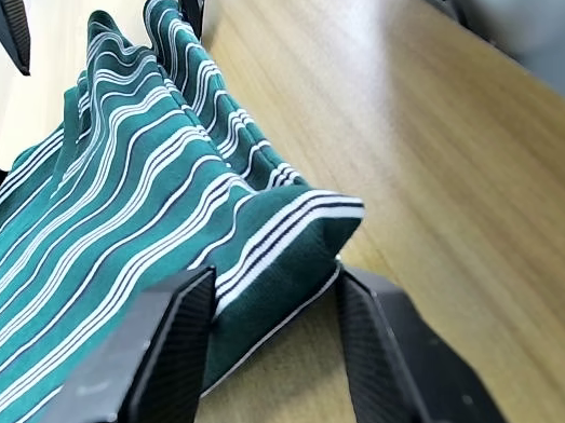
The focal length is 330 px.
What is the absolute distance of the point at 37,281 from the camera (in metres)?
0.149

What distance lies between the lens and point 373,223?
0.113m

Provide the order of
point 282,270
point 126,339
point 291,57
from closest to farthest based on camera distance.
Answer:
point 126,339
point 282,270
point 291,57

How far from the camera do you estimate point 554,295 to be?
87mm

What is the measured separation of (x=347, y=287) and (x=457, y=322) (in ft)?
0.115

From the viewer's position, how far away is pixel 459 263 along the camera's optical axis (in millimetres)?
98

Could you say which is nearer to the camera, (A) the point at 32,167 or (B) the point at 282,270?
(B) the point at 282,270

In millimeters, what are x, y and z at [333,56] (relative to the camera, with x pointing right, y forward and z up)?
(23, 159, 72)

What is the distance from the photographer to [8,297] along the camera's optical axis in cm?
15.6

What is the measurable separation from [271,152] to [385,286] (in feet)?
0.240

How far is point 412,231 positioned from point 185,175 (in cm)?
8.8

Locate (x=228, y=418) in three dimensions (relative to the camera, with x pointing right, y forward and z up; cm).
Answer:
(-1.7, 10.1, -6.7)

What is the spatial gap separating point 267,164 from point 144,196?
0.058 meters

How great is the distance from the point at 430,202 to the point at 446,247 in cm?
1.6

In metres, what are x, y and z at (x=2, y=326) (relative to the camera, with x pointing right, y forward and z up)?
(-0.132, 0.146, -0.054)

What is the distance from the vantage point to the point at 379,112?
0.440 feet

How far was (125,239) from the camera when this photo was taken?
0.135 meters

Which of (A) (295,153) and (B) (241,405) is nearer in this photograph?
(B) (241,405)

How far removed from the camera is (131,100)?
0.178 meters

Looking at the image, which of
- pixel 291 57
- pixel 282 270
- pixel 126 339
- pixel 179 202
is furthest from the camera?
pixel 291 57

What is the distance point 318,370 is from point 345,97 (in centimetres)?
10.9

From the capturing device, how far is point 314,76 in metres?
0.158

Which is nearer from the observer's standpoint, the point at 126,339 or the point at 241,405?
the point at 126,339
